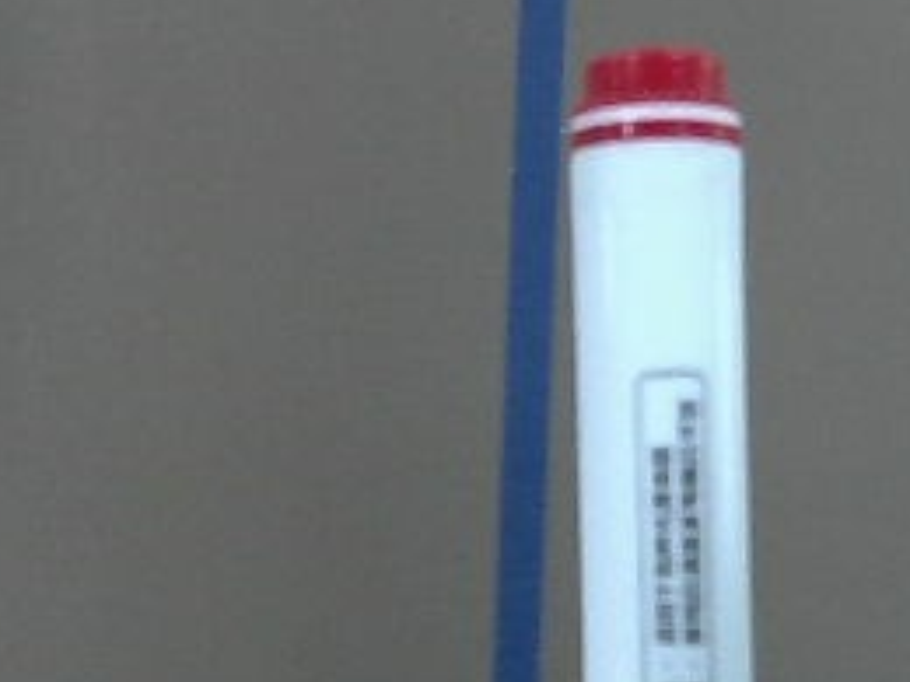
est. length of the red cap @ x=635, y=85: 1.2 cm
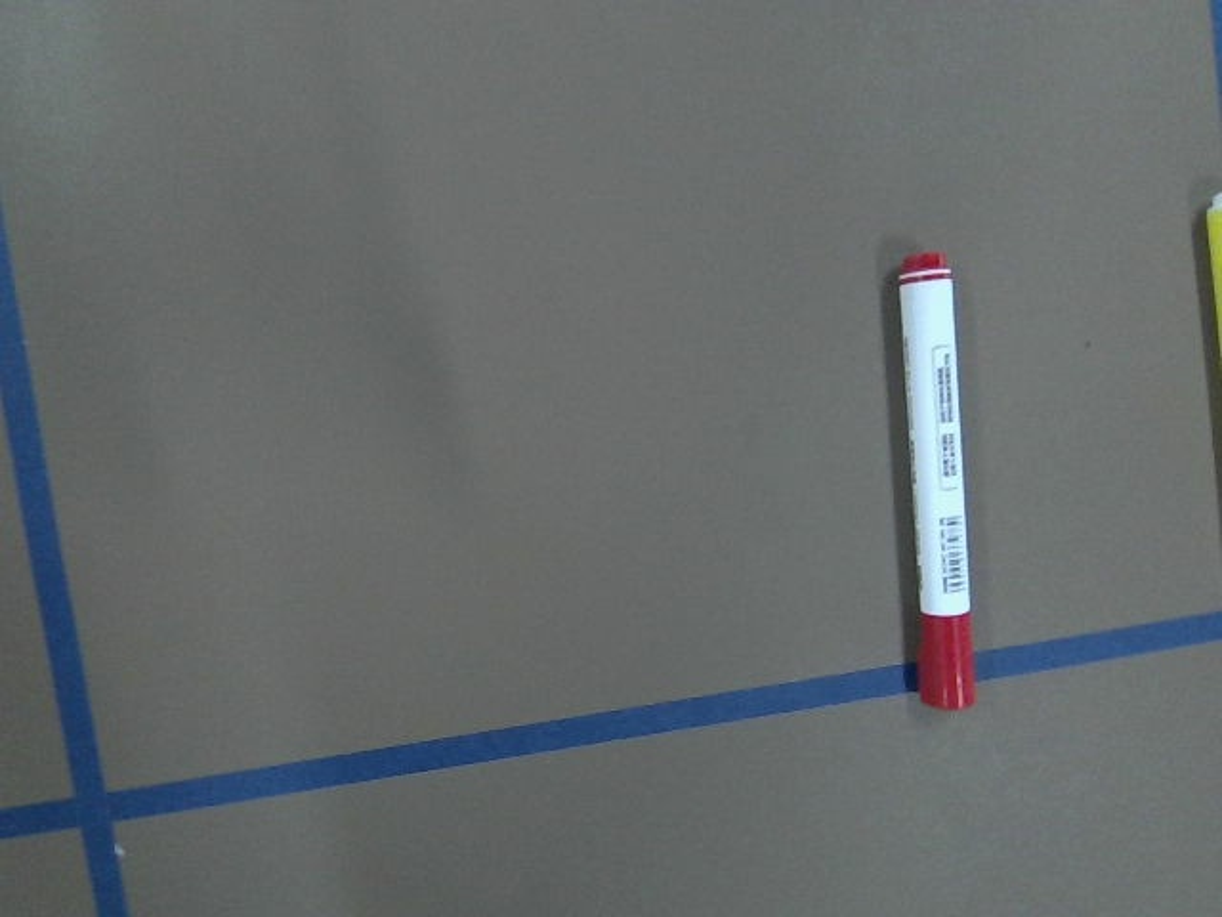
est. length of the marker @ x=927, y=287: 14.7 cm
